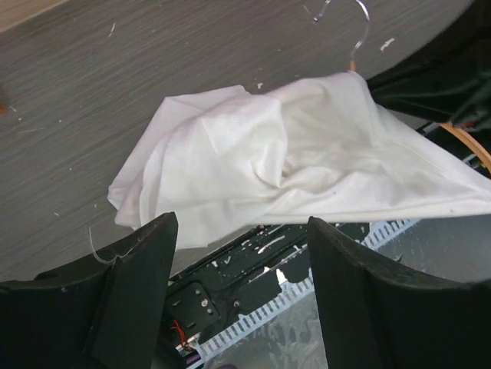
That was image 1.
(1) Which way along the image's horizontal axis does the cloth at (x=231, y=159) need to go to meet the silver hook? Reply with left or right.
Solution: right
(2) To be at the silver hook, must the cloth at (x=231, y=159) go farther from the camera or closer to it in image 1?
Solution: farther
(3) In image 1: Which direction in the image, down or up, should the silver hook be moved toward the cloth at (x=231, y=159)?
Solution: down
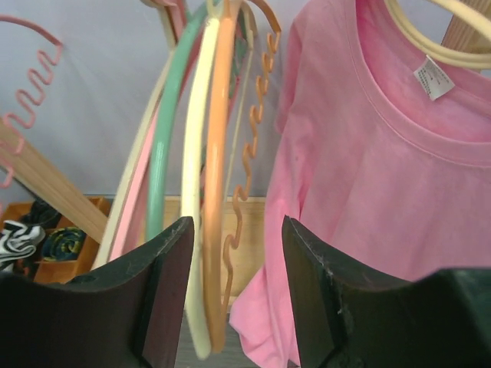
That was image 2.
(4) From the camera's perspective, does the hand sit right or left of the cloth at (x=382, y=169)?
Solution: left
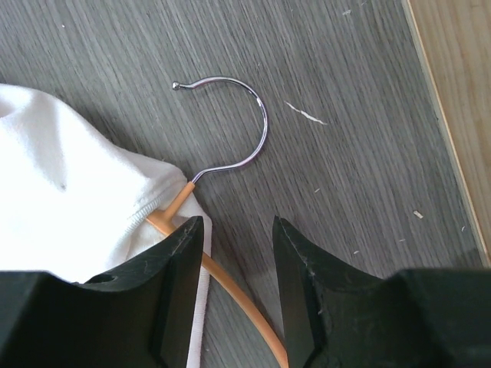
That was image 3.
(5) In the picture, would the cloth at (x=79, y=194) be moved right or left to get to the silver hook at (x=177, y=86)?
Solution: right
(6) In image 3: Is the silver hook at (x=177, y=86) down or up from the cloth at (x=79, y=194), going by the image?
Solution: up
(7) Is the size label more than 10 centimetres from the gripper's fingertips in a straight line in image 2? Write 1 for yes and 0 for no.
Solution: 1
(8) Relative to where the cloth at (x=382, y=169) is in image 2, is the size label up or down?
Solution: up
